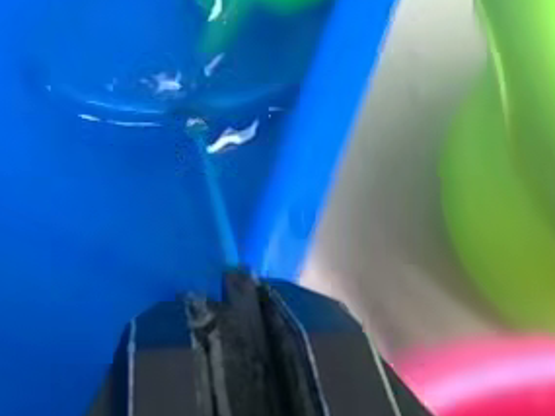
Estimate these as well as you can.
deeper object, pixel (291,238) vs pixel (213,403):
pixel (291,238)
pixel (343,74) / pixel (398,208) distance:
0.074m
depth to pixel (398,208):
0.199m
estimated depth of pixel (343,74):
0.131m
